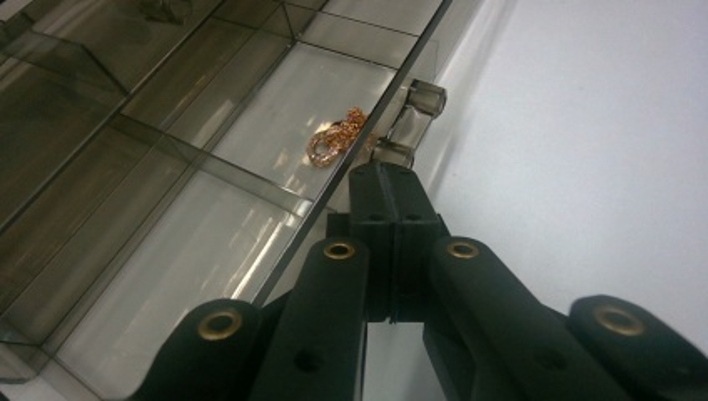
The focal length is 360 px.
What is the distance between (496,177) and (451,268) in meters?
0.062

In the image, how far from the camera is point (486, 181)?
0.388 ft

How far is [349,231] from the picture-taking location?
0.078m

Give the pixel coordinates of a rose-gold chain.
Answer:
(334, 142)

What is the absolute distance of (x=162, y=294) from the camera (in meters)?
0.116

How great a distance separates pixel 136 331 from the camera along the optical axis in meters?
0.112

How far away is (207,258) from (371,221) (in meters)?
0.070

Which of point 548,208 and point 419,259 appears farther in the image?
point 548,208

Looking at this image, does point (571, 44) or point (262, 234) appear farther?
point (571, 44)

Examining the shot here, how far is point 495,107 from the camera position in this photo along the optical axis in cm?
13.2

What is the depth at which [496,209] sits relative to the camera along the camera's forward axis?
11.3 cm

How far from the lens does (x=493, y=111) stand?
0.131 m

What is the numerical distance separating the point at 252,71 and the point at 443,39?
0.082 metres

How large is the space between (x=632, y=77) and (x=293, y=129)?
0.125 meters

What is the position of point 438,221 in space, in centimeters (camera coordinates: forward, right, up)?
(7.7, 1.8, -0.4)

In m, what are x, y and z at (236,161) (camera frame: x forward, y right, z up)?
(0.138, -0.045, 0.015)

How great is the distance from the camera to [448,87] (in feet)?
0.459

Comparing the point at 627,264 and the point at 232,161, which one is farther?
the point at 232,161
